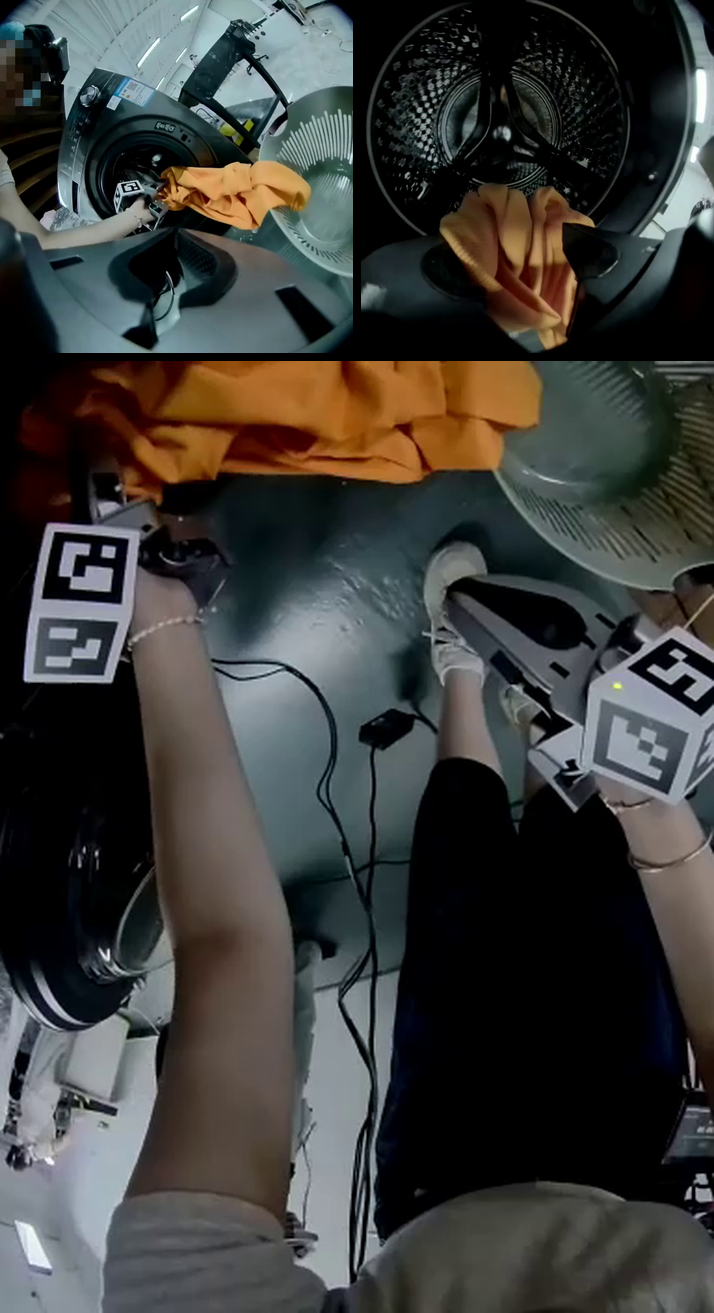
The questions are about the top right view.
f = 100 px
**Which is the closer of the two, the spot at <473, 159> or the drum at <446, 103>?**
Should be the drum at <446, 103>.

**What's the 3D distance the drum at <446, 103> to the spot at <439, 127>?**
Straight line: 9.1 centimetres.

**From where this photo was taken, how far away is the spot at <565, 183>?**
Somewhere near 37.0 centimetres.

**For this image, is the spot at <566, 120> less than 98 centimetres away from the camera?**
yes

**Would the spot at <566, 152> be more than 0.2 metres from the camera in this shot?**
yes

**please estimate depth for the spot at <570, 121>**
I'd estimate 38.7 centimetres.

